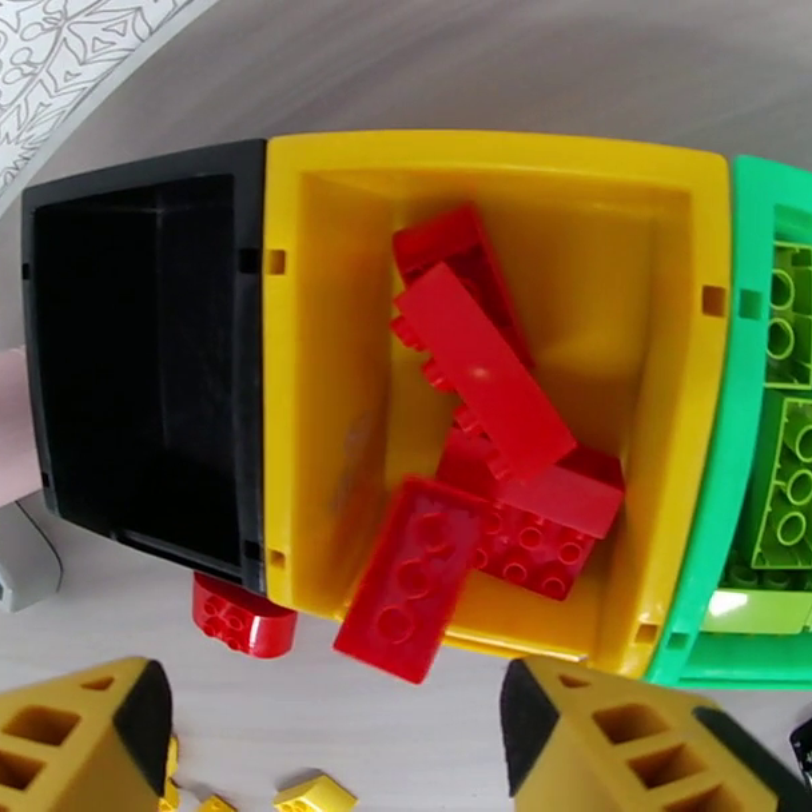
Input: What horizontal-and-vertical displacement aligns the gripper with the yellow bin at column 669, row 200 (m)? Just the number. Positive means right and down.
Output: (+0.079, -0.079)
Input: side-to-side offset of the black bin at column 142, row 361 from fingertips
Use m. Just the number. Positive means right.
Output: -0.099
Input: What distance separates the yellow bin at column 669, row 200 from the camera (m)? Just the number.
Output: 0.115
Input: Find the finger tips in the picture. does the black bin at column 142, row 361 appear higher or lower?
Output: higher
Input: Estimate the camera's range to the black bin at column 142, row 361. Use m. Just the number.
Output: 0.258
